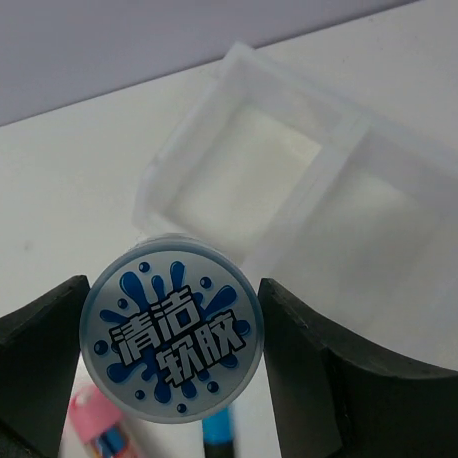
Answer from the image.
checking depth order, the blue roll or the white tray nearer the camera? blue roll
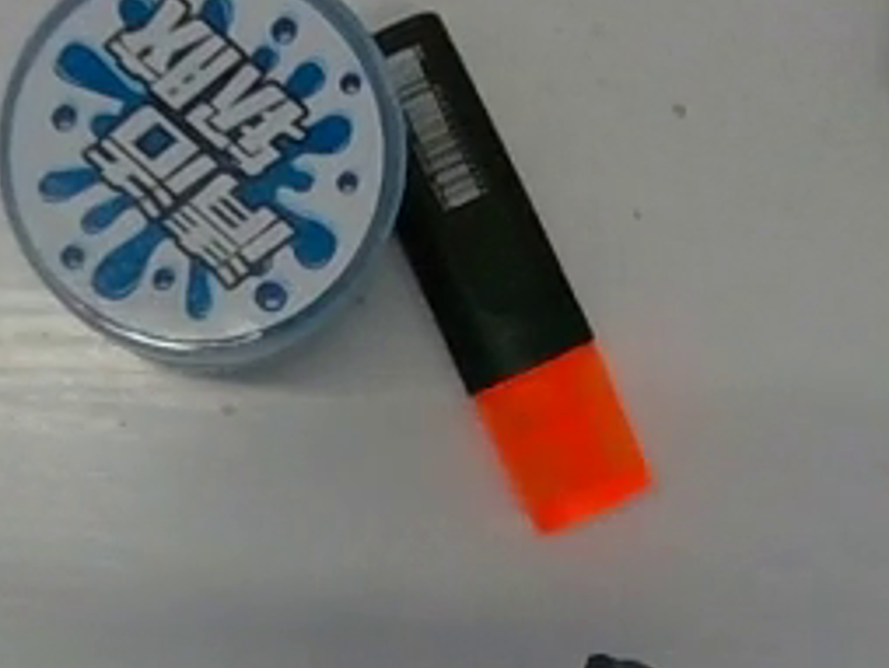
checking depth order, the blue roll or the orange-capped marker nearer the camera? blue roll
